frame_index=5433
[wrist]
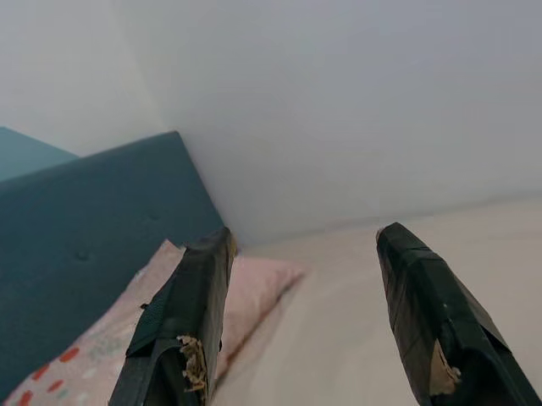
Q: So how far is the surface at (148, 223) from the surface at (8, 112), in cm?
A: About 42.5 centimeters
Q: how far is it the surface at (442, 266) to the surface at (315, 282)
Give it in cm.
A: About 67.1 centimeters
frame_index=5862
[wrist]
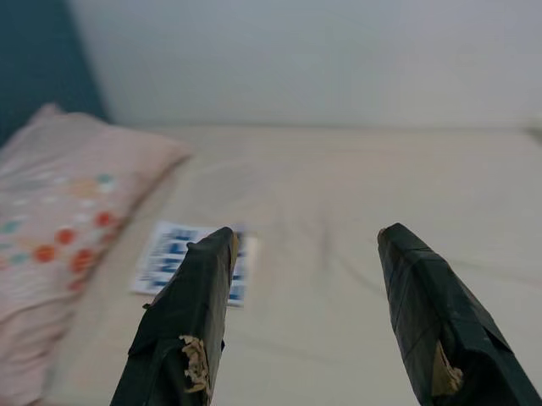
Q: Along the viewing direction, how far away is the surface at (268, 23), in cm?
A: About 92.0 centimeters
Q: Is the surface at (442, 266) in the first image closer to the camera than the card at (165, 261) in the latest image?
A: Yes
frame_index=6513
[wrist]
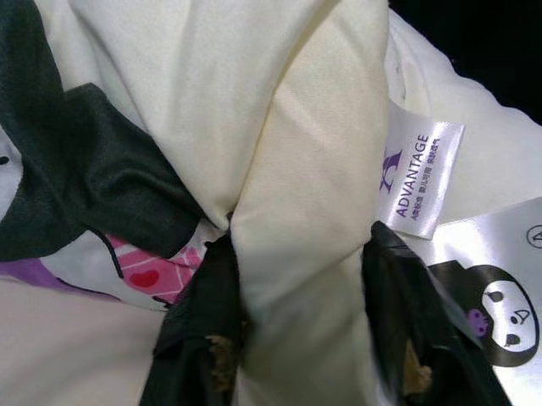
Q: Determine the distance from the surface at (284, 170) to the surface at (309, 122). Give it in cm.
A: About 1.3 centimeters
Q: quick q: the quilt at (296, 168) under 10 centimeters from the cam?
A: Yes
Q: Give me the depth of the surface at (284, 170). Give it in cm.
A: About 7.9 centimeters
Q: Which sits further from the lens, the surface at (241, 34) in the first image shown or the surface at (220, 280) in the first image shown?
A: The surface at (241, 34) in the first image shown
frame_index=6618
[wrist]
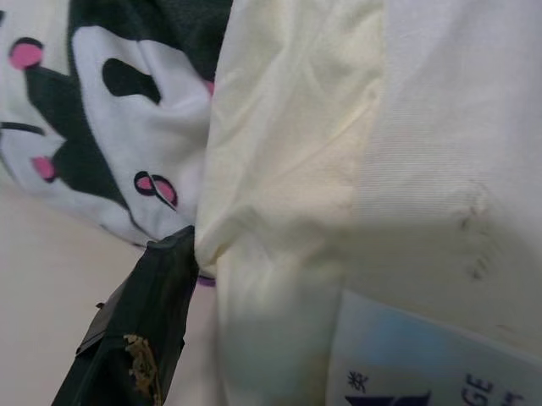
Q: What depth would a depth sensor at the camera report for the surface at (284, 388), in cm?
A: About 7.6 centimeters
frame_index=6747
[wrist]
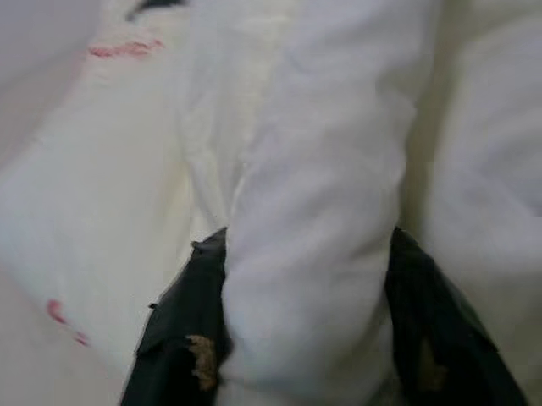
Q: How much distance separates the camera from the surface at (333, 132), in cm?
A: About 7.4 centimeters
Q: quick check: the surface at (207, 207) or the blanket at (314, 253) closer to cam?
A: The blanket at (314, 253)
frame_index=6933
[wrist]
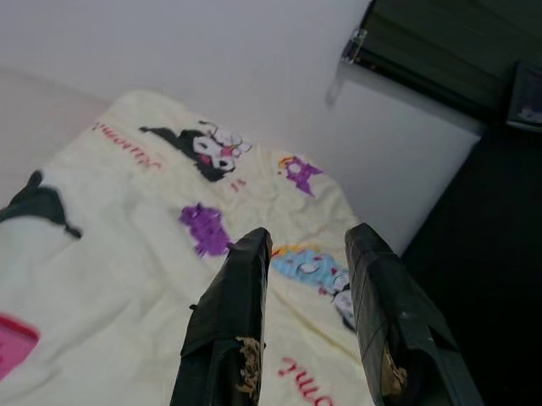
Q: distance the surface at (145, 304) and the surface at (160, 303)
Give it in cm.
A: About 1.6 centimeters
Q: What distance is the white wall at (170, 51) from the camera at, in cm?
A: About 84.2 centimeters
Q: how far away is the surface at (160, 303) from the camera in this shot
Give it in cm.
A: About 34.1 centimeters
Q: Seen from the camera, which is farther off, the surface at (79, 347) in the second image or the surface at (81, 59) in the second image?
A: The surface at (81, 59) in the second image
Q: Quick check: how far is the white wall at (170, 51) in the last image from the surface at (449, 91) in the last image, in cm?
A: About 76.1 centimeters
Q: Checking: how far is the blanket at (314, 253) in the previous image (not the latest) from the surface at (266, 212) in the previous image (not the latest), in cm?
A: About 1.3 centimeters
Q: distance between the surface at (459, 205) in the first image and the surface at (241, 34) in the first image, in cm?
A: About 66.5 centimeters
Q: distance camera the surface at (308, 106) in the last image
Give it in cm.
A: About 94.4 centimeters
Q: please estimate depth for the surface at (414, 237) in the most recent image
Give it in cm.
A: About 117.5 centimeters
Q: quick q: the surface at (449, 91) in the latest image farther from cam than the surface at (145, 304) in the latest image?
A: Yes
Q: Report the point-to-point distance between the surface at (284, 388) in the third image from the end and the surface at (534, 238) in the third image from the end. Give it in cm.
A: About 6.8 centimeters
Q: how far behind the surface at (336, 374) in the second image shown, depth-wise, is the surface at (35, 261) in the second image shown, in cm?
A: About 7.6 centimeters
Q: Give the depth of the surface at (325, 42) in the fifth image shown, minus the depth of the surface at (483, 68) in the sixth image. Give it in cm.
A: -84.9 centimeters
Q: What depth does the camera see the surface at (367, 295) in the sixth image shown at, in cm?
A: About 7.9 centimeters
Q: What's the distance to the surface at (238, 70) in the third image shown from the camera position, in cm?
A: About 7.9 centimeters
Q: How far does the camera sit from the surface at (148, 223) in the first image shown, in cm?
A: About 91.5 centimeters
